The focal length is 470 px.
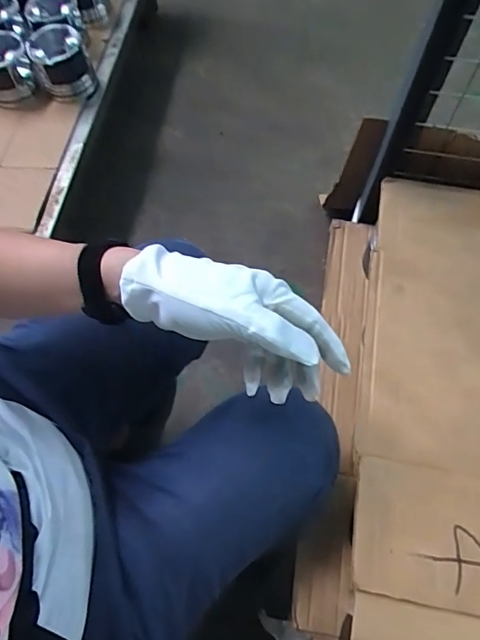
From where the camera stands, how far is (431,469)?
47.7 cm

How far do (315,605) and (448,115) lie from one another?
0.59 m

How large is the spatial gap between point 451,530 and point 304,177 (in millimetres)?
864

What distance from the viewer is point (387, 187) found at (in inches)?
25.23

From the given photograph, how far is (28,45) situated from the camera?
87.2 centimetres

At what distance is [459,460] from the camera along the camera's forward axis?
0.48 metres

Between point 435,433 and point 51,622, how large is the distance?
0.40 meters

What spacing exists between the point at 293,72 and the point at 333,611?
4.168 ft

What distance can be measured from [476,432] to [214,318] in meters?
0.35

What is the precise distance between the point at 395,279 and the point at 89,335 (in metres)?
0.37

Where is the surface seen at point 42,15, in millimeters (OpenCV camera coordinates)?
(-390, -603, 925)

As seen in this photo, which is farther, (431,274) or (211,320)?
(431,274)

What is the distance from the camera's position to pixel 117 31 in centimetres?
101.7

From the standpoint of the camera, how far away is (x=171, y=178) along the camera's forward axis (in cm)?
121.5

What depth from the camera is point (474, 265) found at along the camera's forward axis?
58.9cm

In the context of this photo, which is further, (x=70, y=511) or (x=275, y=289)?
(x=70, y=511)

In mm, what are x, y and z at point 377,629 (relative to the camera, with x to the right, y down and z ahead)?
(123, 278, 419)

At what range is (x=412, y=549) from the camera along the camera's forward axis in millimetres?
440

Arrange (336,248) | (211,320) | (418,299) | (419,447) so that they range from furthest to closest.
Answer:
(336,248) → (418,299) → (419,447) → (211,320)

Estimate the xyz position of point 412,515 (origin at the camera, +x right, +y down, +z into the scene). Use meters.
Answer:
(0.168, 0.191, 0.456)

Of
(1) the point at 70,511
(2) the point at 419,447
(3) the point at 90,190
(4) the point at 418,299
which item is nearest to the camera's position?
(1) the point at 70,511

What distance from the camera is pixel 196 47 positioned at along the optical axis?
3.918ft

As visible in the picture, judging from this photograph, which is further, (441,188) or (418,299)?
(441,188)
